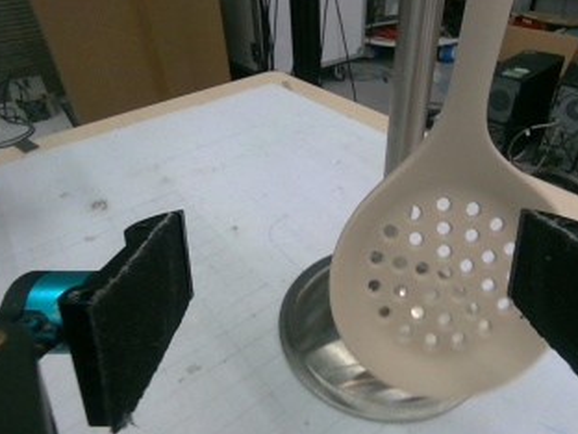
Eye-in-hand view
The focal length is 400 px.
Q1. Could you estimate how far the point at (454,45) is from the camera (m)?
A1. That's 2.555 m.

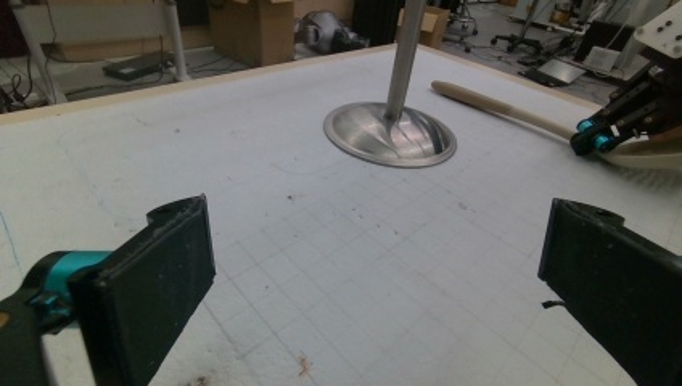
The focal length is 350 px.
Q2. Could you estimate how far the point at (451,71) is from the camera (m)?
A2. That's 0.629 m.

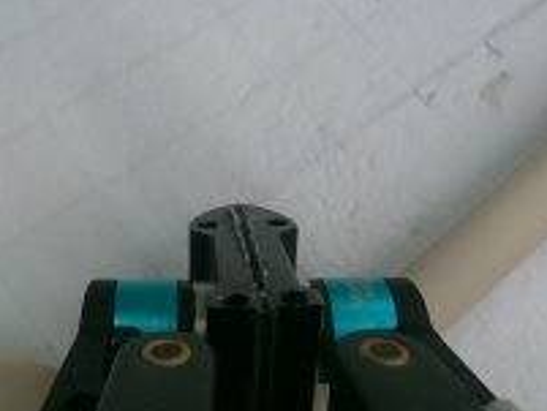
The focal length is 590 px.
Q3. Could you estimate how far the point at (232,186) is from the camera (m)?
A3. That's 0.120 m.

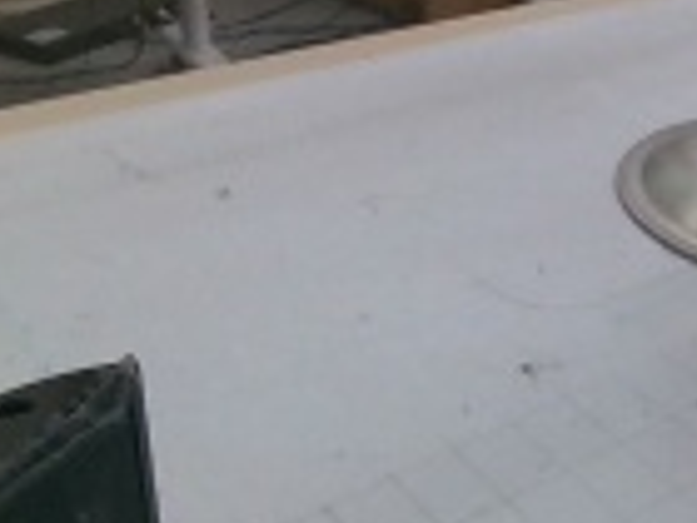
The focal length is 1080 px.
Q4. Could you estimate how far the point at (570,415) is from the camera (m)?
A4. That's 0.301 m.

